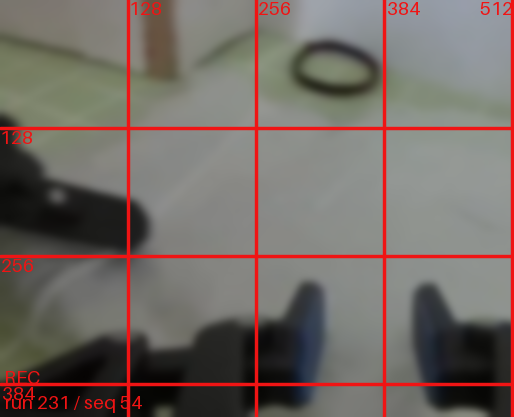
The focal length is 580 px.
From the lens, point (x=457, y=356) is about 9 centimeters away.
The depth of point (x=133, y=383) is 8 centimeters.
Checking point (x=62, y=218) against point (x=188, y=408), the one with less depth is point (x=188, y=408).
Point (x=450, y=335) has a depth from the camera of 9 centimeters.
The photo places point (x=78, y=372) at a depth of 8 centimeters.
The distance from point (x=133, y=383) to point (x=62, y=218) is 12 centimeters.
